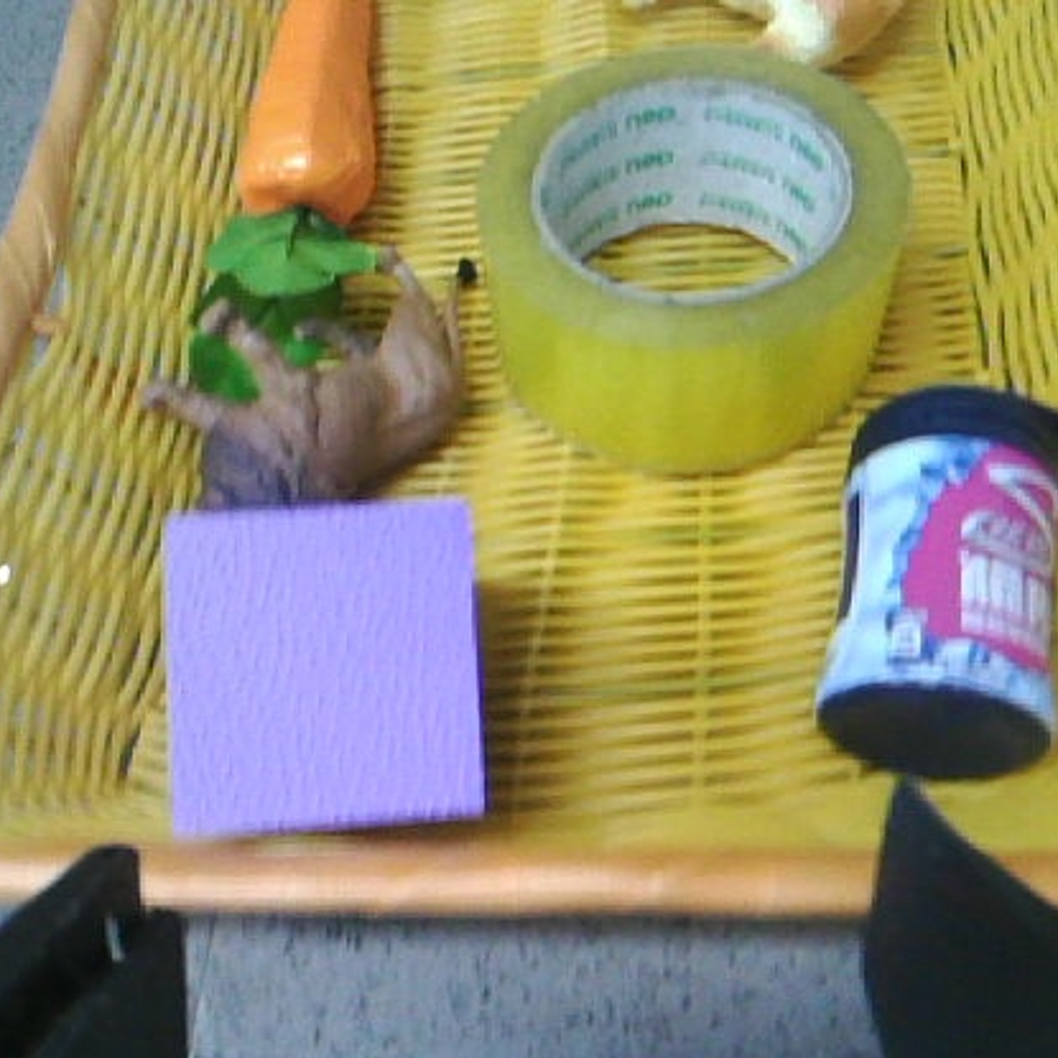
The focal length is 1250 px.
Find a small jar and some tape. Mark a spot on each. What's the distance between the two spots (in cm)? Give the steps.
Small jar: at (939, 676), depth ≈ 24.9 cm
Tape: at (699, 381), depth ≈ 30.5 cm
Offset across the image ≈ 7.7 cm
Depth offset = 30.5 - 24.9 = 5.6 cm
Straight-line distance = √(offset across the image² + depth offset²) = √(7.7² + 5.6²) = 9.5 cm
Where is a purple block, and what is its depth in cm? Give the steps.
Position in the image: (322, 623)
Opposite edges: (314, 505), (330, 826)
Apparent span = √((330 - 314)² + (826 - 505)²) = 321 px
Actual span ≈ 6.2 cm
Distance from the camera = focal length × actual span / apparent span = 1250 × 6.2 / 321 = 24.1 cm
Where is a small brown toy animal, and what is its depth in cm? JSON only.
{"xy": [332, 432], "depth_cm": 31.8}
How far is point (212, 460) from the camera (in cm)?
31.3
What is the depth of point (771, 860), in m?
0.223
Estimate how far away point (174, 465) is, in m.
0.341
